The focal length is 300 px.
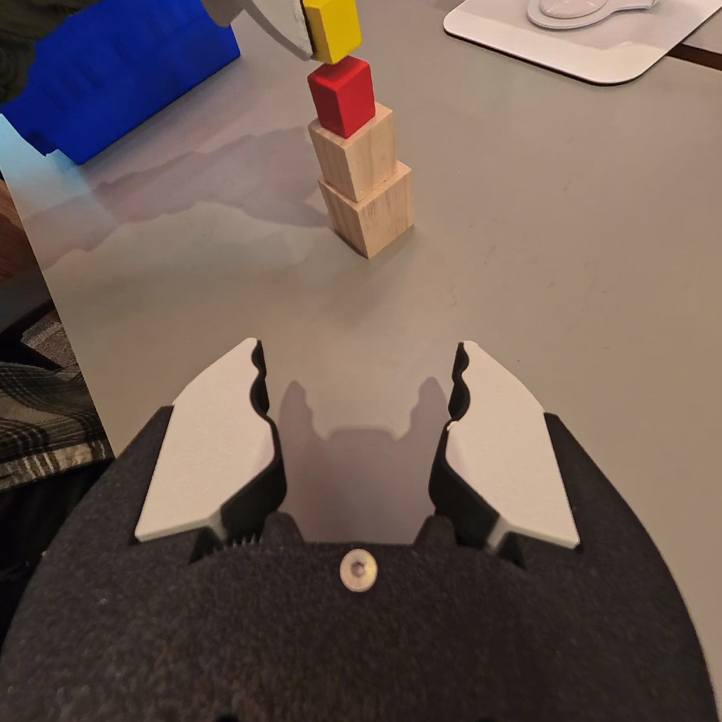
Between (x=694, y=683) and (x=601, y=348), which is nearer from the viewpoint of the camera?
(x=694, y=683)

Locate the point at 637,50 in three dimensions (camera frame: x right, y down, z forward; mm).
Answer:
(252, -282, 275)

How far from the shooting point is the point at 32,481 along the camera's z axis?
0.865 feet

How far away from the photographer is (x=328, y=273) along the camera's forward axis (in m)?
0.259

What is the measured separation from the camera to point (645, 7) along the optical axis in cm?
28.6

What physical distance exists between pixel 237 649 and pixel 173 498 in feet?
0.109

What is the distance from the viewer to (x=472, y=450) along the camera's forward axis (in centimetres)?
7.5

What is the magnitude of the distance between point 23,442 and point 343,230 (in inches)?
12.76

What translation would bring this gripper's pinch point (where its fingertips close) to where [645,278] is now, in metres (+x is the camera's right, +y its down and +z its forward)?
(0.193, -0.047, 0.062)

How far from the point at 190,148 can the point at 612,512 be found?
1.594 ft

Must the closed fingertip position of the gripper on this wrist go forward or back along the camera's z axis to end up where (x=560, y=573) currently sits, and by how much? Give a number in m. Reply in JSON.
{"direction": "back", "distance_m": 0.091}

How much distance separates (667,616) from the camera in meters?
0.048

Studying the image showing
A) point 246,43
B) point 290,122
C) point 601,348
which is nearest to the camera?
point 601,348

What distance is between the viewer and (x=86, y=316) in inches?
11.61

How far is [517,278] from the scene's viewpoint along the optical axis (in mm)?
224

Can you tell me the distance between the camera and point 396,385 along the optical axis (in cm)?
21.2

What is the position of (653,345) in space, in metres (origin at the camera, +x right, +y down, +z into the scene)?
(0.183, -0.010, 0.190)

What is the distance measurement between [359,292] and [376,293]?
0.014 meters

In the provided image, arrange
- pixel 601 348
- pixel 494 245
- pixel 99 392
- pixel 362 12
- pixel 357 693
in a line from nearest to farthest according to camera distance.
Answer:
pixel 357 693 → pixel 601 348 → pixel 494 245 → pixel 99 392 → pixel 362 12

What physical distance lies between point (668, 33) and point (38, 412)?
2.228 feet

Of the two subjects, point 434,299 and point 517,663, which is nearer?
point 517,663

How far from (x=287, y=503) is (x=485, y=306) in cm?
19.4

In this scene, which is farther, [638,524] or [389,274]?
[389,274]

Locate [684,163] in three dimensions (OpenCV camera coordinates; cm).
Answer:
(24.6, -15.0, 23.0)

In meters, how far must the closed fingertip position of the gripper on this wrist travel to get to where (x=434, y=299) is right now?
0.110

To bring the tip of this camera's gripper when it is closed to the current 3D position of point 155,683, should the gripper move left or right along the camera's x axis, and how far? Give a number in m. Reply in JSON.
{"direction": "left", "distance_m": 0.026}

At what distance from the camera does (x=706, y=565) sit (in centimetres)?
14.9
